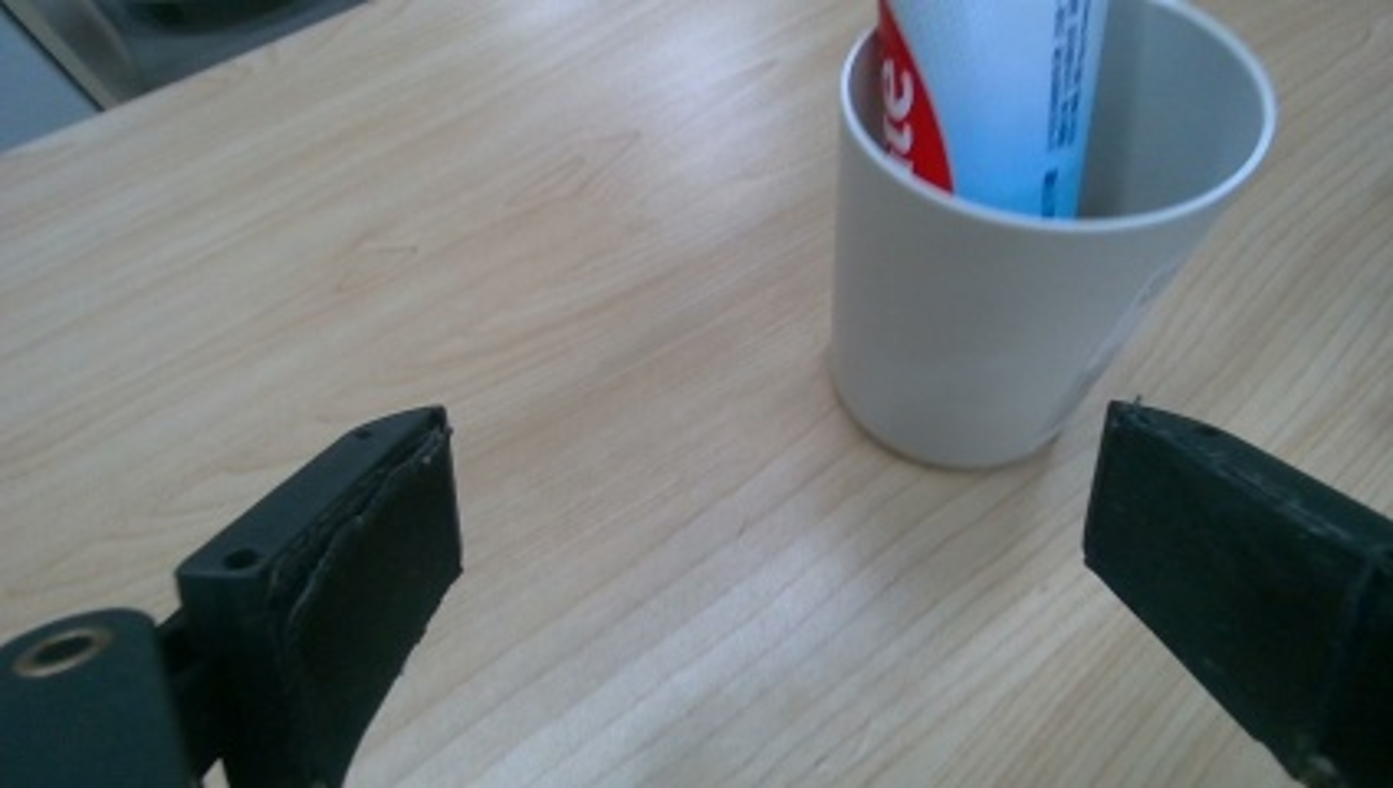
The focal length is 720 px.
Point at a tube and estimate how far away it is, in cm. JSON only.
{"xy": [990, 100], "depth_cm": 13.6}
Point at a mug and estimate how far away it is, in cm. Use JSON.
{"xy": [1033, 247], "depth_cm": 11.9}
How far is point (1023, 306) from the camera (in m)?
0.13
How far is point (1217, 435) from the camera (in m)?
0.08
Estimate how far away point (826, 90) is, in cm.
29.5
